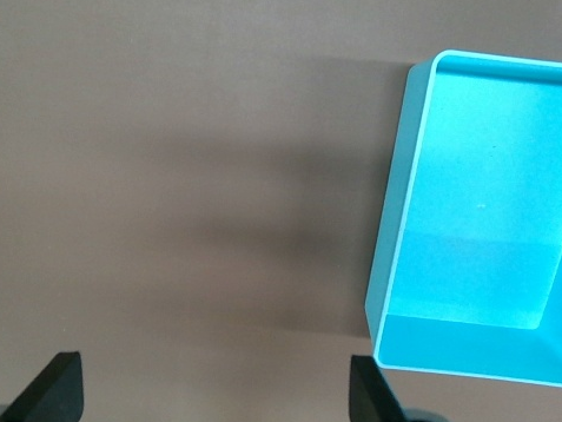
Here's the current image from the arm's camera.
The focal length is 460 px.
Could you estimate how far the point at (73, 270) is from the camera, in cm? 55.8
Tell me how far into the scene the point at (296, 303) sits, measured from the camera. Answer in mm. 577
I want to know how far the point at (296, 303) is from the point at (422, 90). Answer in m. 0.294
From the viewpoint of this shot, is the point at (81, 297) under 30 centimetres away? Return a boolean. False
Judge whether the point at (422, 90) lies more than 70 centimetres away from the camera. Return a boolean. False
